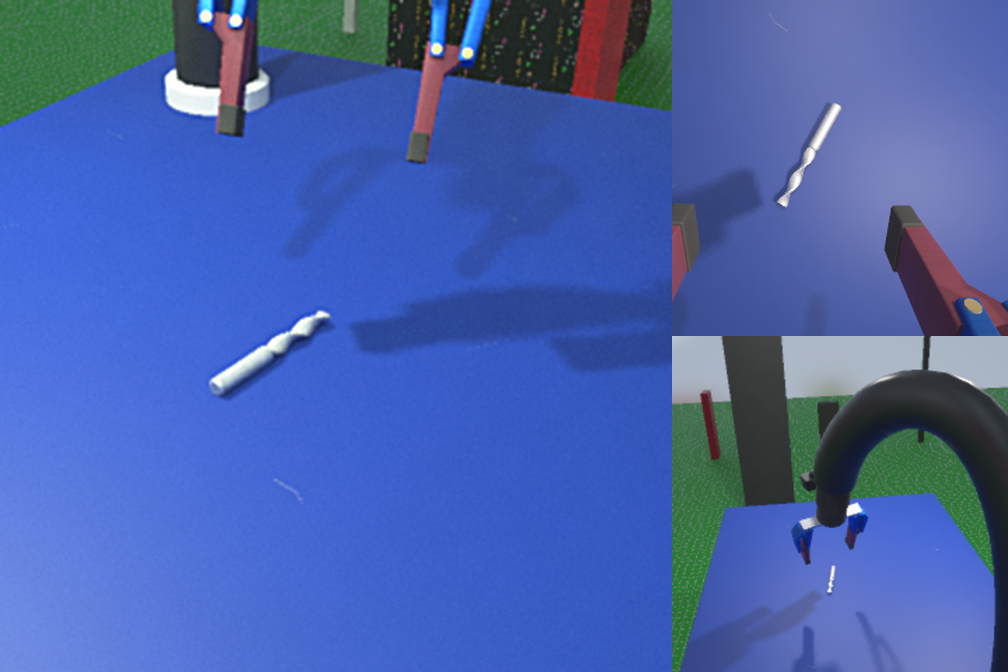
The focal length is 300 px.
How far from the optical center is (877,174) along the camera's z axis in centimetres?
25.5

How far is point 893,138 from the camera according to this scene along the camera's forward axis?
0.257 metres

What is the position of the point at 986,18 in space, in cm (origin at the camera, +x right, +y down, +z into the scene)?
(12.9, -13.4, 27.5)

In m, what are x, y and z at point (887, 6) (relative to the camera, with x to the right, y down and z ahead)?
(0.039, -0.138, 0.253)

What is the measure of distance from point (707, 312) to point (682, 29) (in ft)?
0.730

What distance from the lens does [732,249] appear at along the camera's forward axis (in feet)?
0.749

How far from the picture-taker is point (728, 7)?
0.222m

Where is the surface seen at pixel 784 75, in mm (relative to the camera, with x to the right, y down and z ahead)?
(-46, -75, 234)

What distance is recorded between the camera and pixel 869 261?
0.836 ft

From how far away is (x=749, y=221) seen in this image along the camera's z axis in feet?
0.757

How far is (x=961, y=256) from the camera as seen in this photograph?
0.900 ft

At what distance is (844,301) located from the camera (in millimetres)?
251

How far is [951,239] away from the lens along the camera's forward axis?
0.272m
